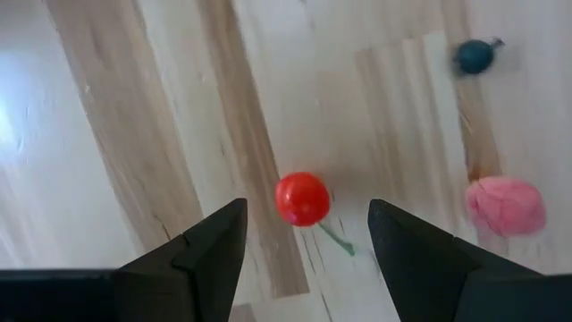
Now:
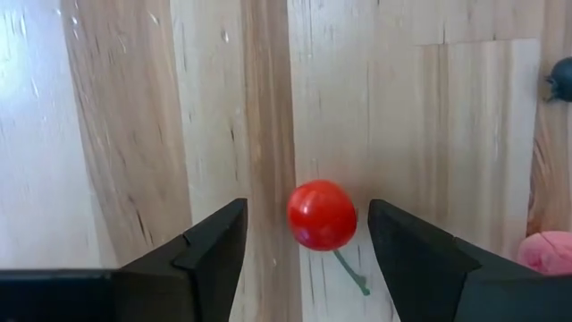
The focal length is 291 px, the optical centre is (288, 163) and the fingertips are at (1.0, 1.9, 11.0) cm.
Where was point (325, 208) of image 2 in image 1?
[303, 192]
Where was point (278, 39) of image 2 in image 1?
[243, 71]
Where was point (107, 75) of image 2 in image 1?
[118, 122]
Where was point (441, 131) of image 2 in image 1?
[385, 116]
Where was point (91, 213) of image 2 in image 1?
[126, 232]
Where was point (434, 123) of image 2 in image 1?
[378, 111]
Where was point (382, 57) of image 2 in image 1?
[326, 65]
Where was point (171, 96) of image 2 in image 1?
[170, 131]
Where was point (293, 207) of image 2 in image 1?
[279, 196]
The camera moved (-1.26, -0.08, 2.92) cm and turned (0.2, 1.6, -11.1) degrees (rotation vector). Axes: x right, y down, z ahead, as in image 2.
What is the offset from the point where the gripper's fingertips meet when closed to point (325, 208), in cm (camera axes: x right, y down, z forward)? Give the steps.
Match in image 1: (303, 192)
Lens distortion: small
Corrected for the turn = (303, 192) rotated by (-0.2, -1.6, 11.1) degrees = (289, 195)
Disparity in x = 289 - 325 = -36 px
Pixels from centre = 289 - 288 = 1 px
Depth = (focal length * move right - pixels from centre * move ahead) / disparity = (291 * (-1.26) - 1 * 2.92) / (-36) = (-366.66 - 2.92) / (-36) = -369.58 / (-36) = 10.3 cm
Right of the camera = (x - centre x) * depth / focal length = (325 - 288) * 10.3 / 291 = 1.3 cm
Down from the camera = (y - centre y) * depth / focal length = (208 - 163) * 10.3 / 291 = 1.6 cm
Offset = (right, down, depth) - fingertips = (1.3, 1.6, 10.3) - (1.0, 1.9, 11.0) = (0.3, -0.3, -0.7) cm
Between the fingers? yes
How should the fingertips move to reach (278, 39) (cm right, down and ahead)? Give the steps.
Match in image 1: (243, 71)
Lens distortion: small
Corrected for the turn = (243, 71) rotated by (-0.2, -1.6, 11.1) degrees = (253, 64)
Disparity in x = 253 - 278 = -25 px
Pixels from centre = 253 - 288 = -35 px
Depth = (focal length * move right - pixels from centre * move ahead) / disparity = (291 * (-1.26) - (-35) * 2.92) / (-25) = (-366.66 - (-102.2)) / (-25) = -264.46 / (-25) = 10.6 cm
Right of the camera = (x - centre x) * depth / focal length = (278 - 288) * 10.6 / 291 = -0.4 cm
Down from the camera = (y - centre y) * depth / focal length = (39 - 163) * 10.6 / 291 = -4.5 cm
Offset = (right, down, depth) - fingertips = (-0.4, -4.5, 10.6) - (1.0, 1.9, 11.0) = (-1.4, -6.4, -0.4) cm
Between the fingers? no
